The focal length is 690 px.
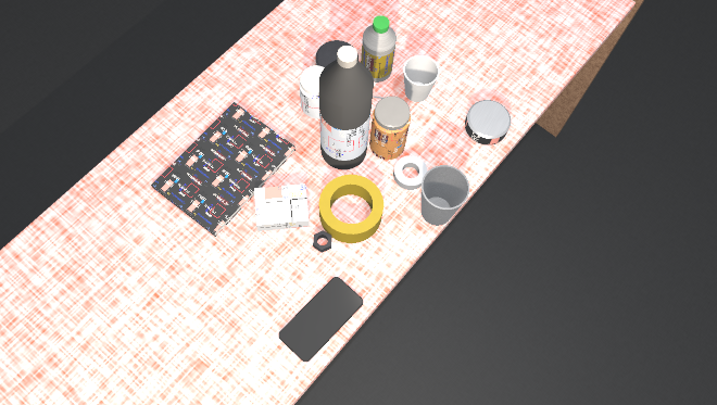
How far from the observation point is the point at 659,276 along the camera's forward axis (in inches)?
73.91

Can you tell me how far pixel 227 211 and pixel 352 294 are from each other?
271mm

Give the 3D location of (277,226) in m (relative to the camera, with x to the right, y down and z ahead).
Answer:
(-0.144, 0.043, 1.234)

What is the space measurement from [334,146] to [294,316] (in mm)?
304

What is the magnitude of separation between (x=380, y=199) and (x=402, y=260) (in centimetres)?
11.6

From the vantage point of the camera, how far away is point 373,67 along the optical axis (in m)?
1.332

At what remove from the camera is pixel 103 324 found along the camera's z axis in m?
1.173

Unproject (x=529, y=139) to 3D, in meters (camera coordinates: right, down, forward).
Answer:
(0.505, -0.186, 2.027)

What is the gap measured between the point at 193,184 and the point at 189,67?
91.8cm

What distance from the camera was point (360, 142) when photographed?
4.001 ft

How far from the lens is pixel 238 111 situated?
1.323 meters

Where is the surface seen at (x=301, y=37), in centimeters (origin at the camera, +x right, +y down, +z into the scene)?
(-11.6, -33.6, 141.2)

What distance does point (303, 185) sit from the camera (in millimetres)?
1251

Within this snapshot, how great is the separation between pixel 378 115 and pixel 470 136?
0.733 feet

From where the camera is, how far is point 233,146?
1295 mm

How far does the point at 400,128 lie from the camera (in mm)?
1205

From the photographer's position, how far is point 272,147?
1297 millimetres
